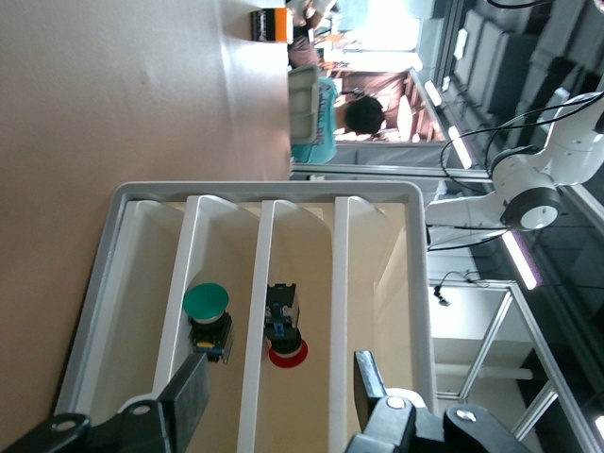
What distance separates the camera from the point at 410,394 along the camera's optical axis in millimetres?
245

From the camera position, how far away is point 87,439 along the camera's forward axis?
4.07 inches

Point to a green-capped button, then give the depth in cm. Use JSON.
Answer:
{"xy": [207, 315], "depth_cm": 30.6}

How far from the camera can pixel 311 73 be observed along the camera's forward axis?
1.776 meters

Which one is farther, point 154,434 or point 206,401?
point 206,401

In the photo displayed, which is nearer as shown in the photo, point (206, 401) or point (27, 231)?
point (206, 401)

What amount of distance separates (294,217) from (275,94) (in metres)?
0.879

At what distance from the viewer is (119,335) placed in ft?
1.028

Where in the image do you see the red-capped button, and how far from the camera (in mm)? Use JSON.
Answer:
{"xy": [286, 329], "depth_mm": 317}

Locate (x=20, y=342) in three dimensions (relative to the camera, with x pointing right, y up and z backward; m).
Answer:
(-0.199, -0.078, -0.253)

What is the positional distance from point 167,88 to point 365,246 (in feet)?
1.011

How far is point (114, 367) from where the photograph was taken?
1.003ft

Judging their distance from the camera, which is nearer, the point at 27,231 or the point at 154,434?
the point at 154,434

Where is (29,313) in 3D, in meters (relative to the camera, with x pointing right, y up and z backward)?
(-0.197, -0.060, -0.260)

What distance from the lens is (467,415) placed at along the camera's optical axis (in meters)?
0.102

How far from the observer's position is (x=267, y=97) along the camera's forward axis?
3.366 feet

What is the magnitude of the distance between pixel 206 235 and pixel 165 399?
244 millimetres

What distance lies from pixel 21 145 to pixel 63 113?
0.162ft

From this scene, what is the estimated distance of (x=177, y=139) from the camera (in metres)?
0.482
